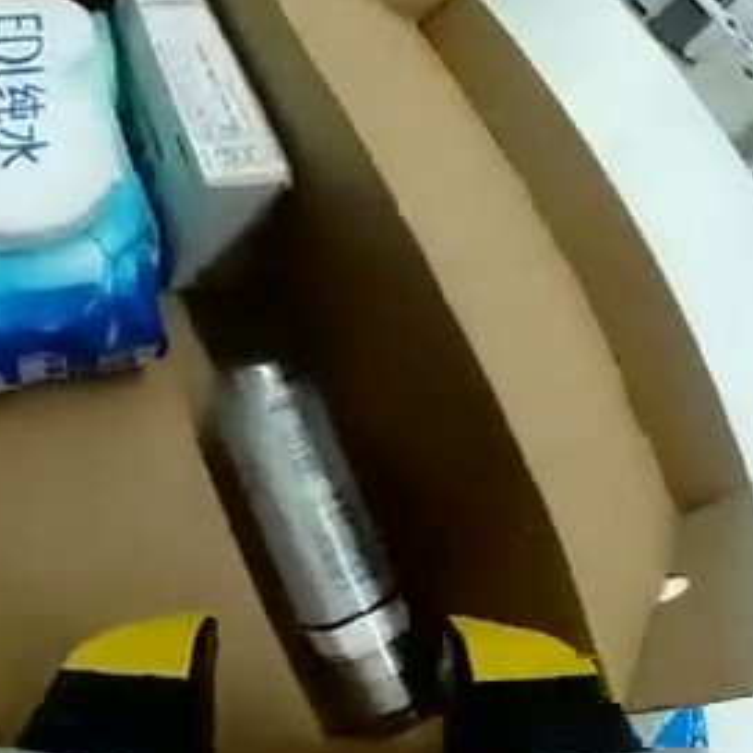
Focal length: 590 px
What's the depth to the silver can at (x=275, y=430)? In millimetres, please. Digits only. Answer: 165
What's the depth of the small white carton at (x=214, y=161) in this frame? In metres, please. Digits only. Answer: 0.151
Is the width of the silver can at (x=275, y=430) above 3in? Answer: no
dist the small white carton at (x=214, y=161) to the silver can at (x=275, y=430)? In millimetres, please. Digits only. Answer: 77
